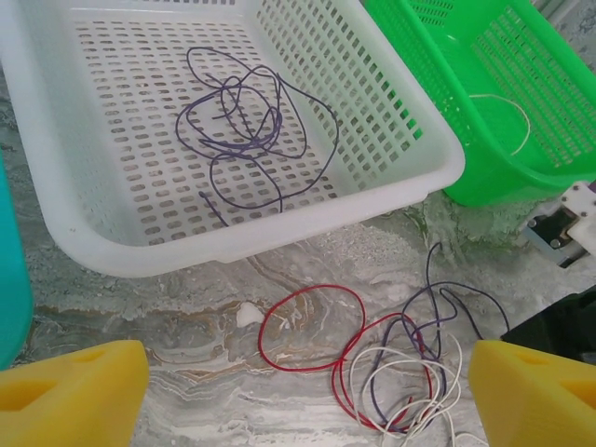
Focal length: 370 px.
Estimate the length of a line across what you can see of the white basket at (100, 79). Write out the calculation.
True span ≈ 26.4 cm
Opposite edges: (22, 138), (455, 138)
Apparent span = 455 - 22 = 433 px
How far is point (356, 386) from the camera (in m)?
0.266
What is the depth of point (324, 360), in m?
0.267
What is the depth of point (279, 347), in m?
0.261
